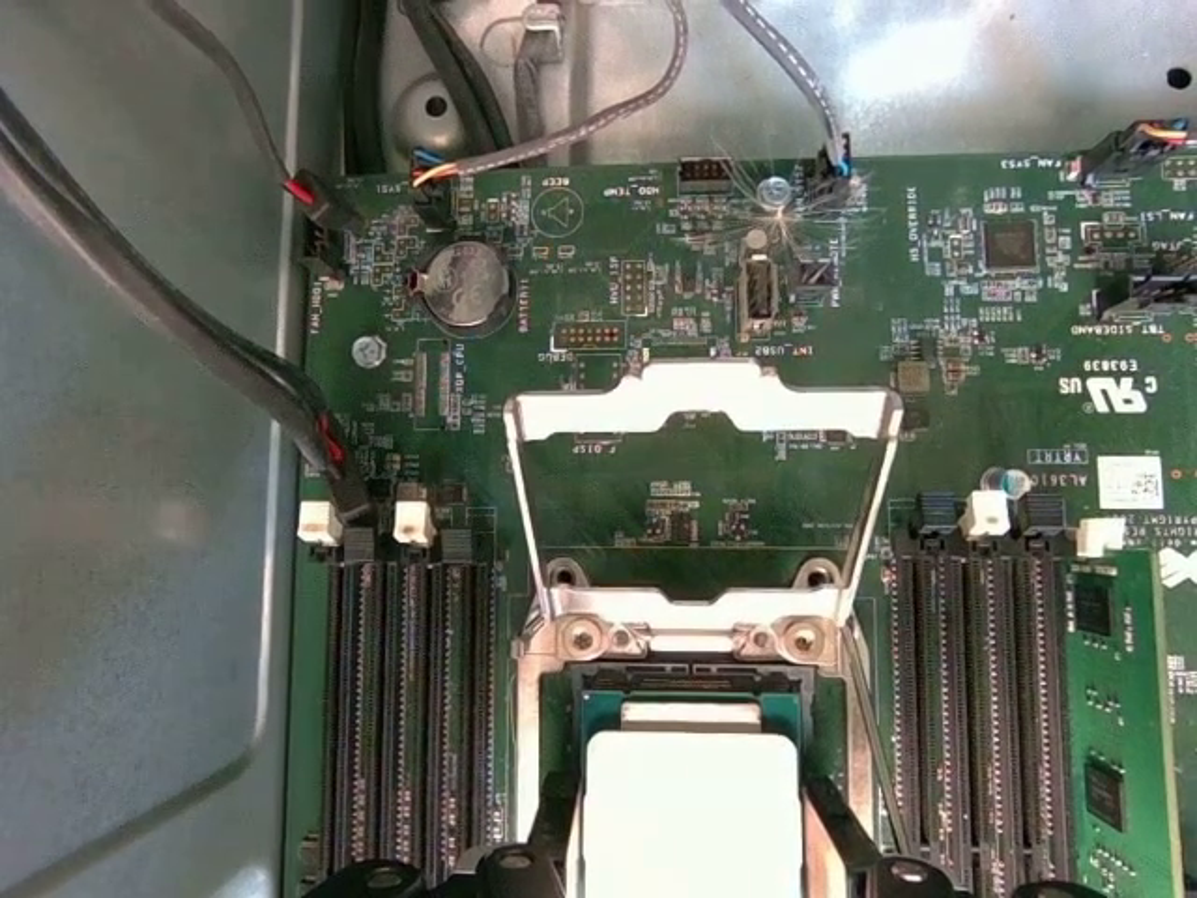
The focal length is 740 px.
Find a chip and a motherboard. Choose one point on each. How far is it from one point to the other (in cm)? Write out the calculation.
Chip: pixel (1007, 238), depth ≈ 16.3 cm
Motherboard: pixel (1003, 290), depth ≈ 16.2 cm
Difference across the image ≈ 1.2 cm
Depth difference = 16.3 − 16.2 = 0.1 cm
Distance = √(difference across the image² + depth difference²) = √(1.2² + 0.1²) = 1.2 cm
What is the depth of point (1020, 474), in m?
0.155
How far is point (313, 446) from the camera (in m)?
0.131
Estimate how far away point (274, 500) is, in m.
0.160
